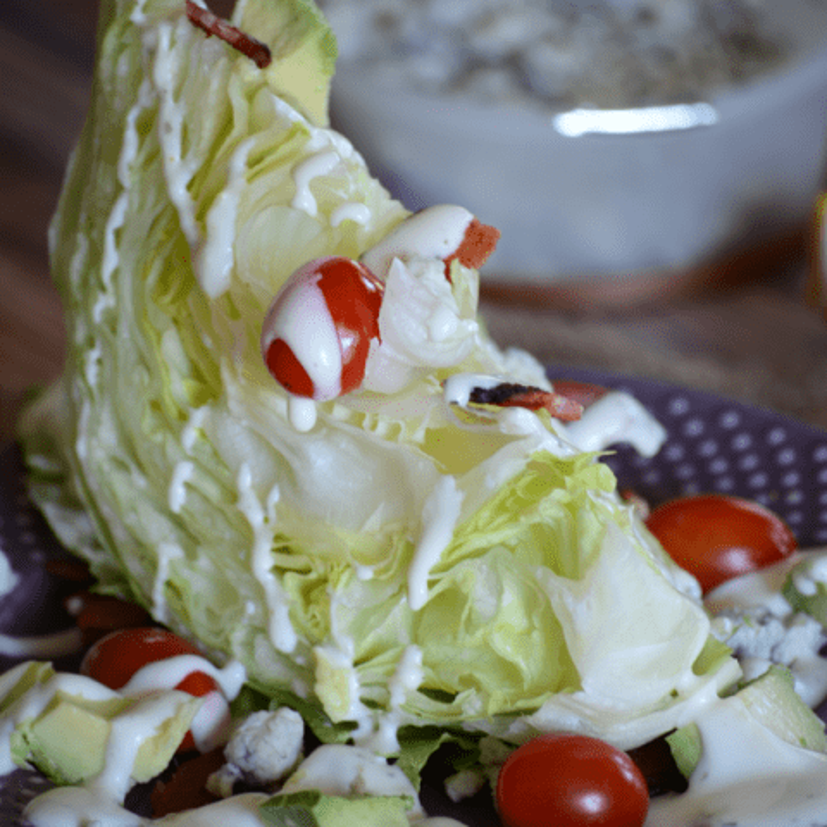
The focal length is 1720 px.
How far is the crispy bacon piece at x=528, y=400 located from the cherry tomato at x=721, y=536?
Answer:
around 7.4 cm
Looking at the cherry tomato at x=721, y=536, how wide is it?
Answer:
around 1.7 cm
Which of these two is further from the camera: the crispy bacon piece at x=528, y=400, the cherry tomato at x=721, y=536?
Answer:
the cherry tomato
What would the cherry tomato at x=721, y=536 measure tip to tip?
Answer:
around 2.7 cm
